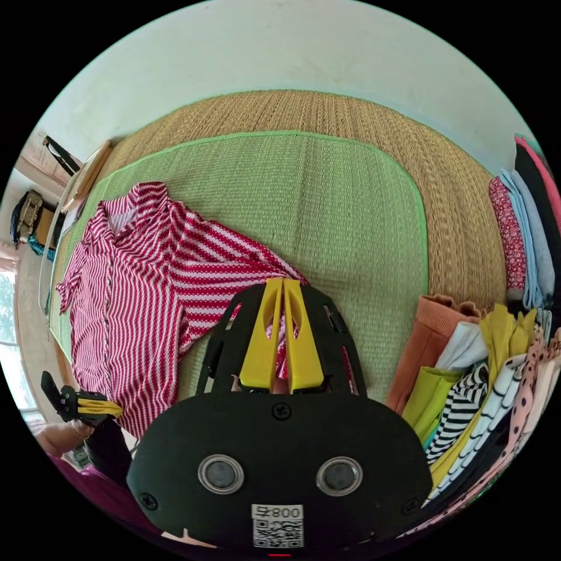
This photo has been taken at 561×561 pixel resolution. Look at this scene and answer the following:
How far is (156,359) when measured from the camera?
203 millimetres

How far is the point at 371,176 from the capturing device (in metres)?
0.210

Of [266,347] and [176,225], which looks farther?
[176,225]

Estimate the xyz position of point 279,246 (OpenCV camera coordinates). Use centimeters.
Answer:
(-0.6, -5.1, 21.4)

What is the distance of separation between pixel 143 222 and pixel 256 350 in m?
0.345

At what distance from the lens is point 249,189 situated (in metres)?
0.229

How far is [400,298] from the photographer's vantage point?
188 mm

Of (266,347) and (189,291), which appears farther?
(189,291)

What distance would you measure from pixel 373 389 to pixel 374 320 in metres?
0.098

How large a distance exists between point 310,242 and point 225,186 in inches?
6.72

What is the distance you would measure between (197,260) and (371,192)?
0.280 m

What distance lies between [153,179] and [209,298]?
1.086ft

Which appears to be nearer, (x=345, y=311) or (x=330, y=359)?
(x=330, y=359)

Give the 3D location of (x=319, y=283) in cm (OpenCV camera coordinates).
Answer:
(4.5, -0.2, 20.2)

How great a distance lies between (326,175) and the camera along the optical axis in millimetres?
219

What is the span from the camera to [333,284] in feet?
0.656

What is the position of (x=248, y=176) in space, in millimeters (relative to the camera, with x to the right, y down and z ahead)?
(-58, -178, 232)

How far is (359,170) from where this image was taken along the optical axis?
21.3 centimetres

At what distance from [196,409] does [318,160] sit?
0.320m

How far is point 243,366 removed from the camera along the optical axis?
64 millimetres

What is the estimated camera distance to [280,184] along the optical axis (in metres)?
0.224
